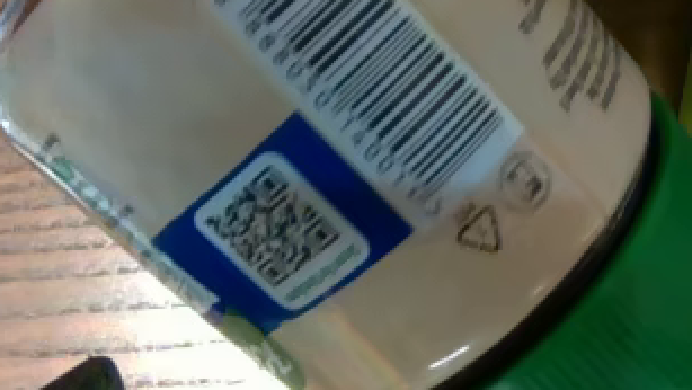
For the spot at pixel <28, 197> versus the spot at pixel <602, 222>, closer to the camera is the spot at pixel <602, 222>.
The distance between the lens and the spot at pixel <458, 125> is 71 millimeters.
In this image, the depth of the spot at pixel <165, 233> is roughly 78 millimeters.
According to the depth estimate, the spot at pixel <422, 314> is 77 millimeters from the camera.
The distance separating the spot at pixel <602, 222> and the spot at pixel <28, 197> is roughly 112 millimeters.
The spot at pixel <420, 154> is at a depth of 72 millimeters.
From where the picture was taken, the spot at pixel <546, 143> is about 74 millimeters away.
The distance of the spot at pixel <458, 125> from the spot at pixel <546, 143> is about 10 millimeters.
